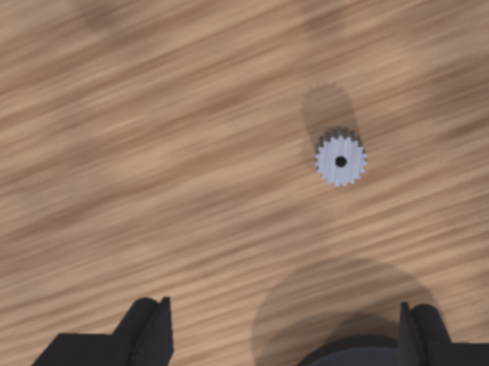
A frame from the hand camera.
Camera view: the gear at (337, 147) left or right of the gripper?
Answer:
Right.
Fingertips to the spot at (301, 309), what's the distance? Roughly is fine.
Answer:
About 12 cm.
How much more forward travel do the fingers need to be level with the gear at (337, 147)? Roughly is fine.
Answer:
About 8 cm.
